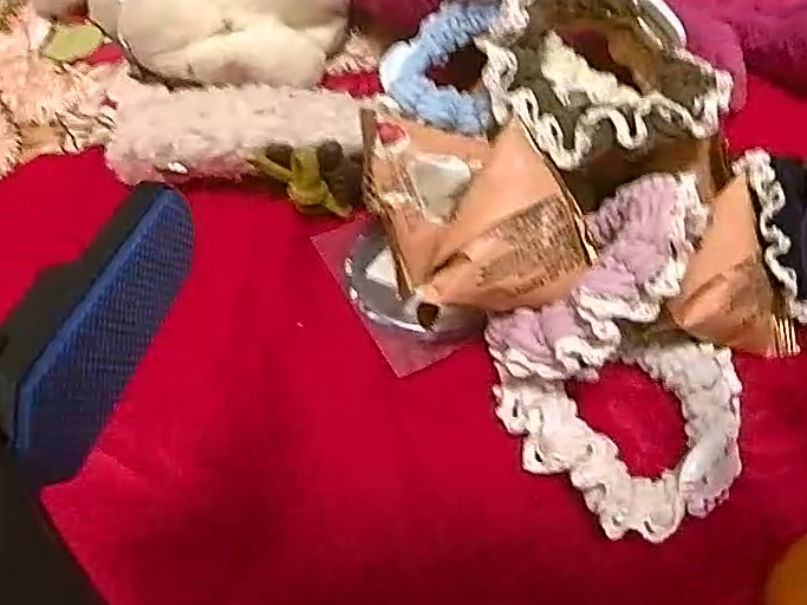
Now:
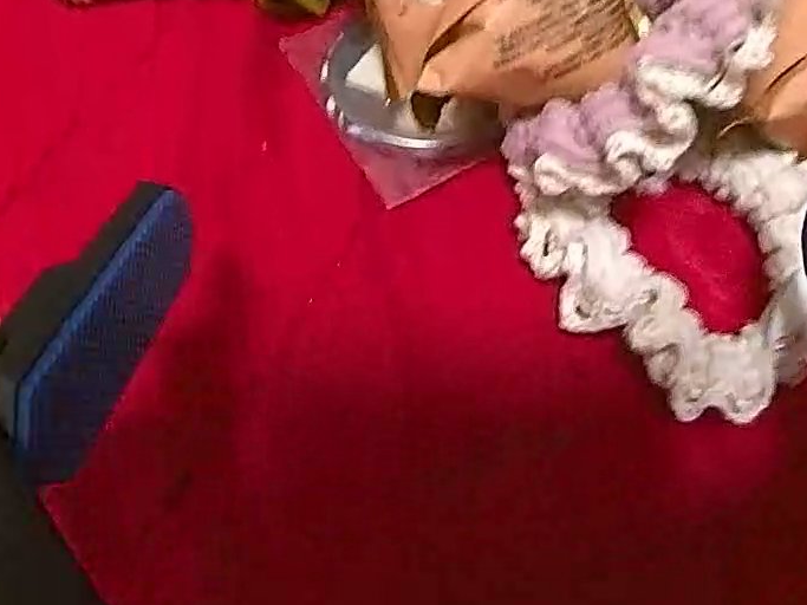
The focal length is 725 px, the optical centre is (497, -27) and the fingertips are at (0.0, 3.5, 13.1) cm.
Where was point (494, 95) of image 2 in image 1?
[477, 304]
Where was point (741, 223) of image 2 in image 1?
[668, 395]
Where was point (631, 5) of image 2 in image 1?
[583, 238]
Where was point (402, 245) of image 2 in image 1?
[407, 405]
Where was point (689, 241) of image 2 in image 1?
[624, 409]
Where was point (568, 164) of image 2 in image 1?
[529, 357]
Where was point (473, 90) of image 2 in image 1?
[461, 301]
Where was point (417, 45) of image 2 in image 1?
[422, 259]
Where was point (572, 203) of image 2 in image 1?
[533, 382]
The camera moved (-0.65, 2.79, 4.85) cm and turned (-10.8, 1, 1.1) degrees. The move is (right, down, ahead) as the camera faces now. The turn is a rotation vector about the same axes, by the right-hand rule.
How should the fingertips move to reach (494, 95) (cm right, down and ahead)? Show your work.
Same point in image 1: (477, 304)
Lens distortion: too large to triangulate
Depth ≈ 13.2 cm
Right of the camera = (x − centre x) × depth / focal length = (494 − 497) × 13.2 / 725 = -0.1 cm
Down from the camera = (y − centre y) × depth / focal length = (95 − (-27)) × 13.2 / 725 = 2.2 cm
Offset = (right, down, depth) − fingertips = (-0.1, 2.2, 13.2) − (0.0, 3.5, 13.1) = (-0.1, -1.3, 0.1) cm
If I closed now, would that point be between the fingertips? maybe
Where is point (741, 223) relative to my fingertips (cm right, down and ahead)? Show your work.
Same point in image 1: (668, 395)
Lens distortion: too large to triangulate
Depth ≈ 14.3 cm
Right of the camera ≈ 5.3 cm
Down from the camera ≈ 5.4 cm
Offset = (right, down, depth) − fingertips = (5.3, 5.4, 14.3) − (0.0, 3.5, 13.1) = (5.3, 1.9, 1.2) cm
If I closed now, would that point be between the fingertips? no
